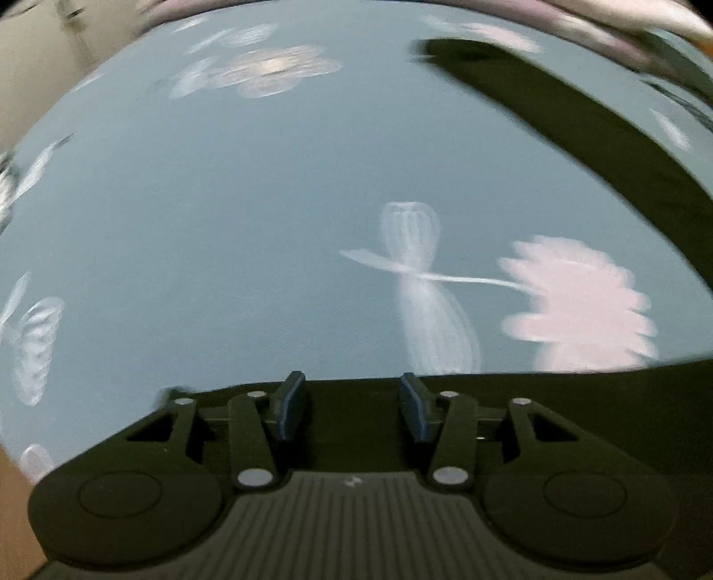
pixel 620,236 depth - 0.233 m.
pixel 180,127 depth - 0.299 m.
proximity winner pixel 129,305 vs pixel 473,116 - Pixel 129,305.
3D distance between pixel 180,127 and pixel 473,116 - 0.322 m.
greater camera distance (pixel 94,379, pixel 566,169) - Pixel 566,169.
